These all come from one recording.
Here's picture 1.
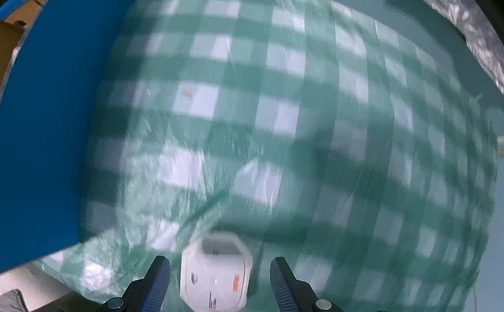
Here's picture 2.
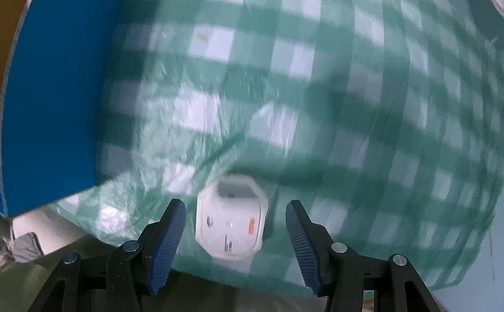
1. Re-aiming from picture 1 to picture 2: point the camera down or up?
down
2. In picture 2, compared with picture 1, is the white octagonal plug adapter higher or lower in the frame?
higher
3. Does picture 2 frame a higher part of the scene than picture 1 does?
no
